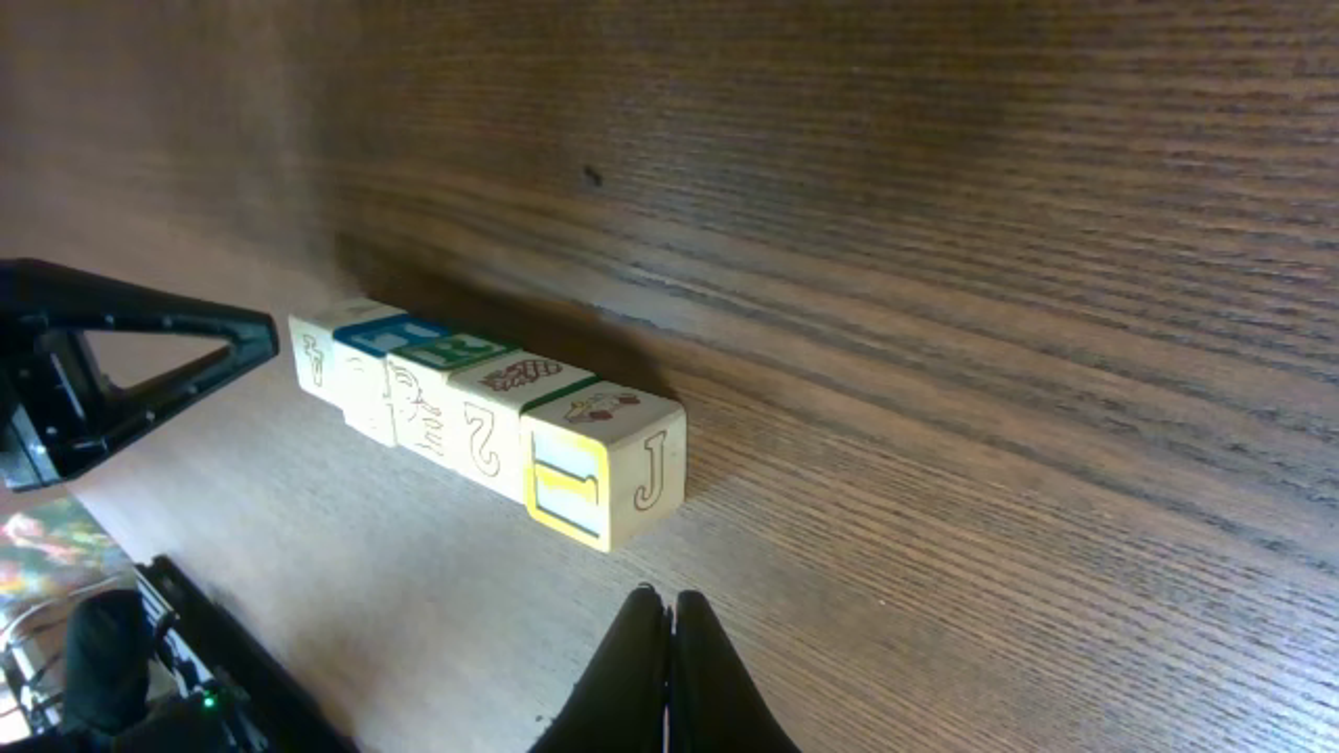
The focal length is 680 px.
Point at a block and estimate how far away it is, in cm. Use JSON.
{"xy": [607, 436], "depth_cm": 15.6}
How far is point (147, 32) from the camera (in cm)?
31.9
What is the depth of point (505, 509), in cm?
23.9
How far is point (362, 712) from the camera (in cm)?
38.3
